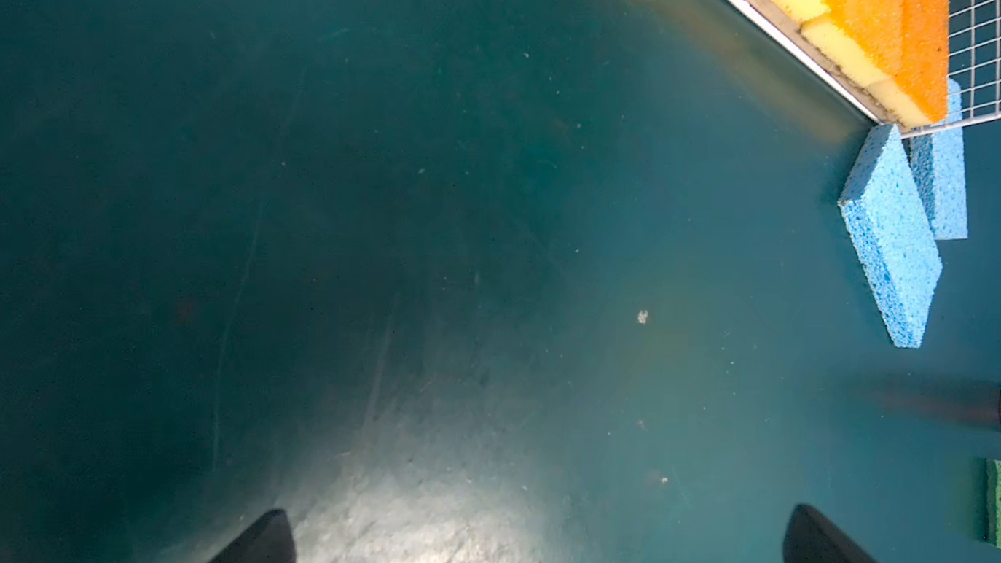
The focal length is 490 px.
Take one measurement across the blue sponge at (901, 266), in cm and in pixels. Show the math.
Real span ~ 12.7 cm
Edges: (862, 148), (924, 332)
Span in pixels = sqrt((924 - 862)**2 + (332 - 148)**2) = 194 px
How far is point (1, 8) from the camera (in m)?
0.091
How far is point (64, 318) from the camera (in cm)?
9.4
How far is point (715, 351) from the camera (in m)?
0.215
